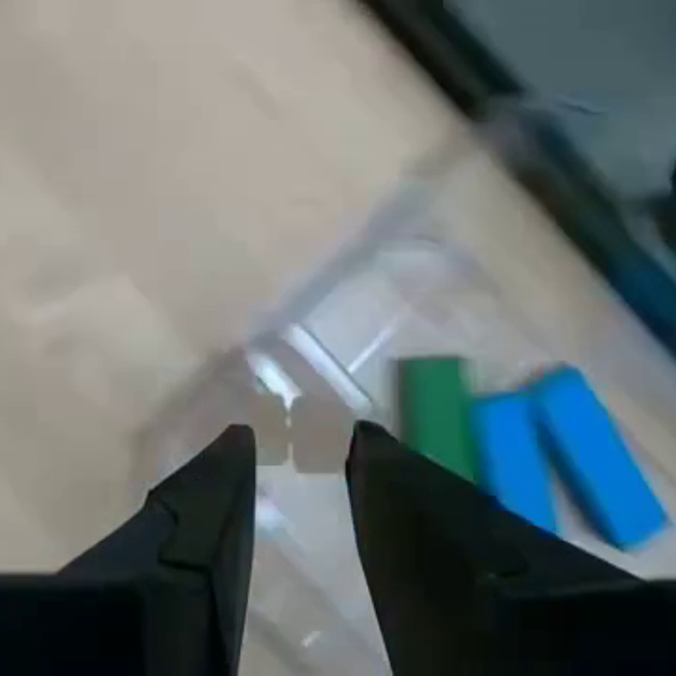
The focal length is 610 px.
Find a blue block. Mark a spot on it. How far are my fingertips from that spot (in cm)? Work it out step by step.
Where the fingertips would meet: pixel (312, 444), depth ≈ 10.9 cm
Blue block: pixel (599, 472), depth ≈ 24.6 cm
Ahead = object depth - fingertip depth = 24.6 - 10.9 = 13.7 cm
Right of the fingertips ≈ 13.1 cm
Down from the fingertips ≈ 3.5 cm
Total distance = sqrt(ahead^2 + right^2 + down^2) = sqrt(13.7^2 + 13.1^2 + 3.5^2) = 19.3 cm
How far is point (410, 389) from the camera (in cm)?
24.8
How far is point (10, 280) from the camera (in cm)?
25.2
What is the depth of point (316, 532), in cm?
25.5
